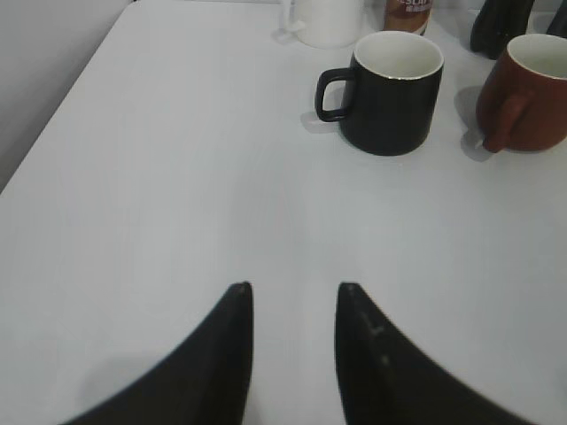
> Which one is closer to the fingertips here, the black cup or the maroon mug? Answer in JSON.
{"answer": "black cup"}
